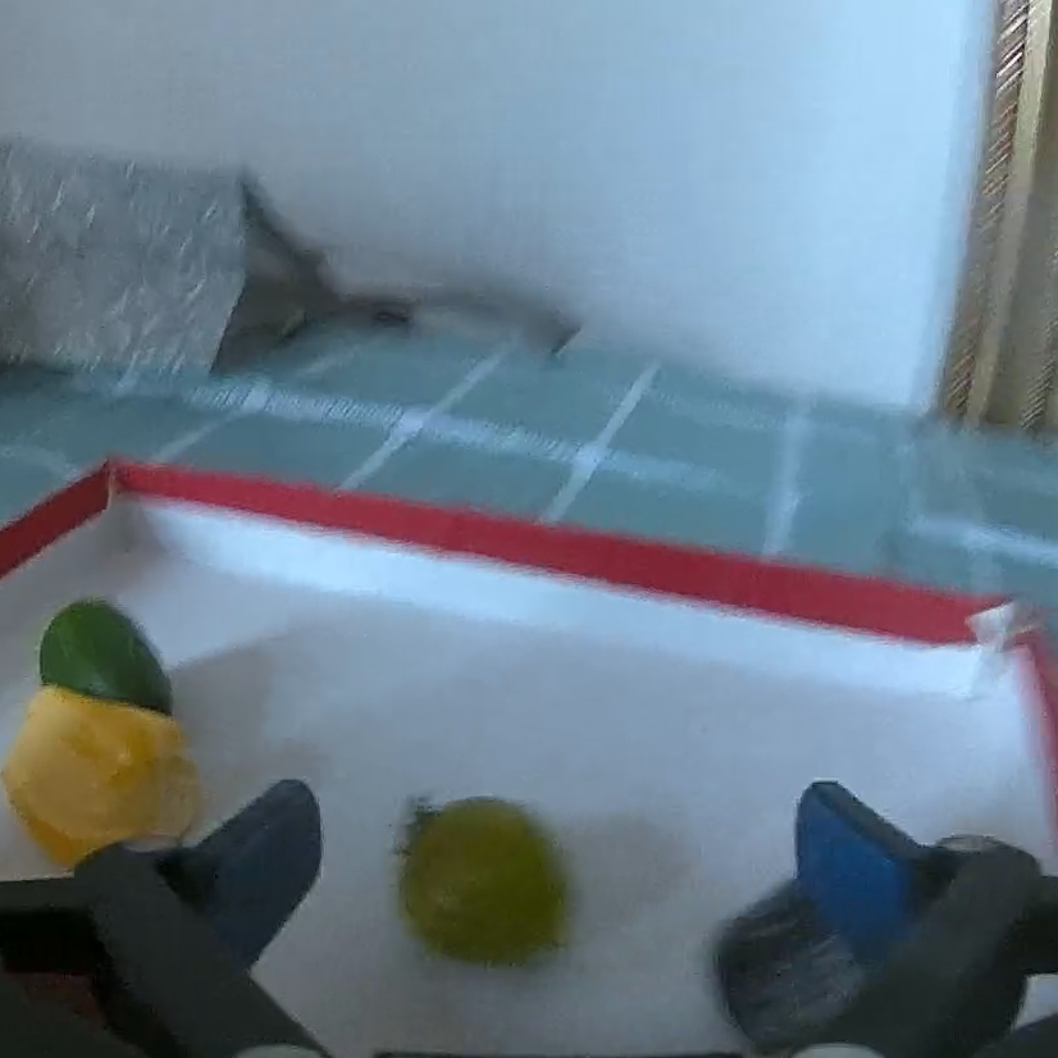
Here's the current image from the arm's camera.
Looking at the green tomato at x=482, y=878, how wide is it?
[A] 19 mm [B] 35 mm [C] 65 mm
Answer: B
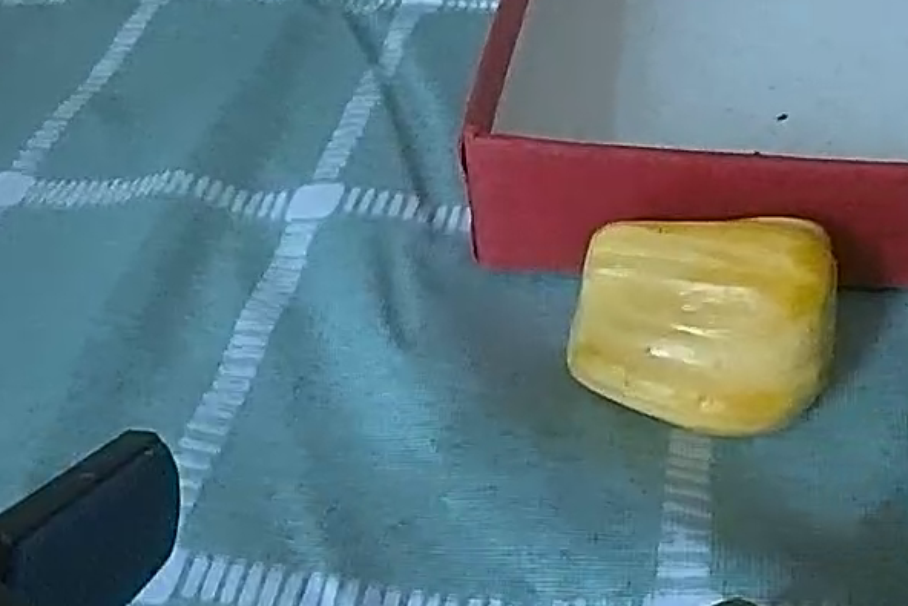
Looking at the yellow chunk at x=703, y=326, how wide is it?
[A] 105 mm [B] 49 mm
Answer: B
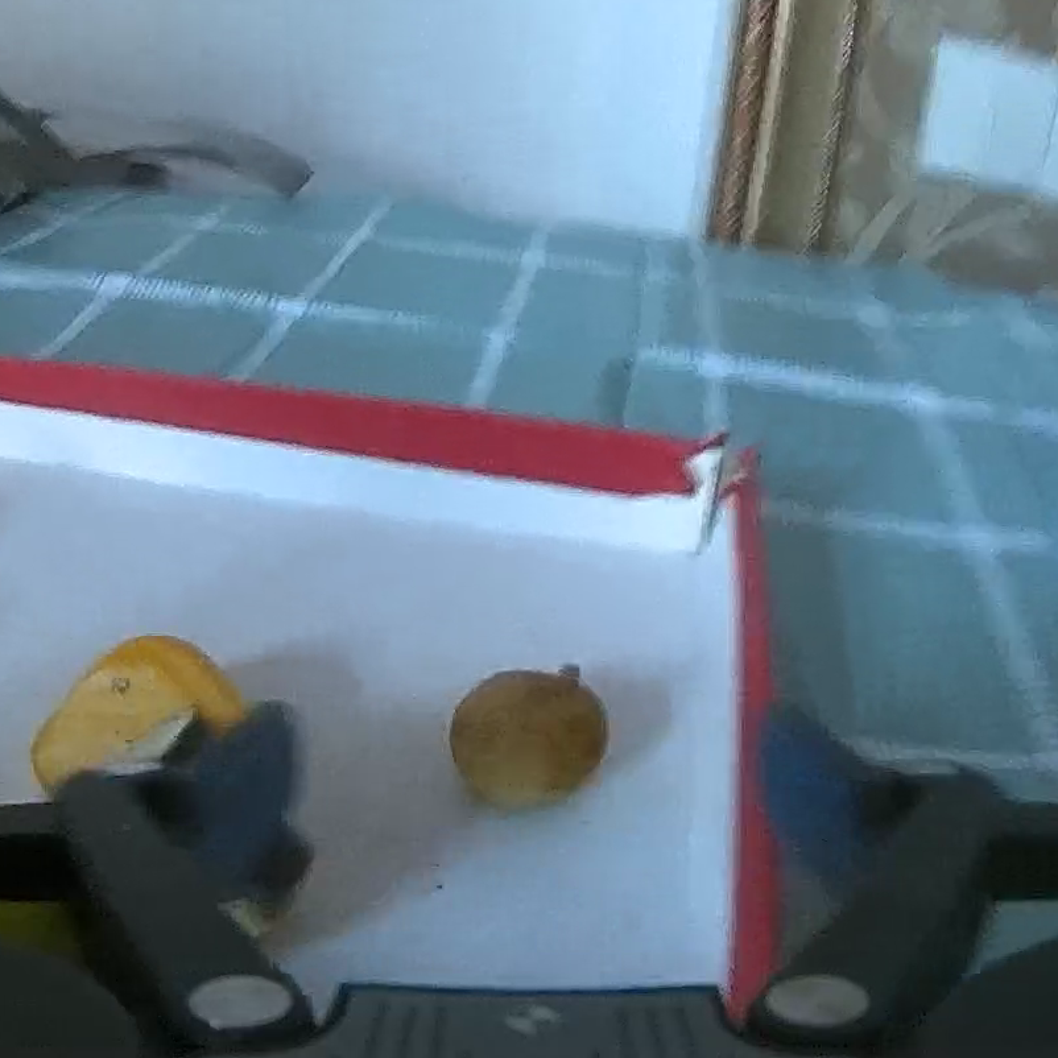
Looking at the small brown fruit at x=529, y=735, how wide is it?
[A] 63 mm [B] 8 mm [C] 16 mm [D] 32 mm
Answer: D
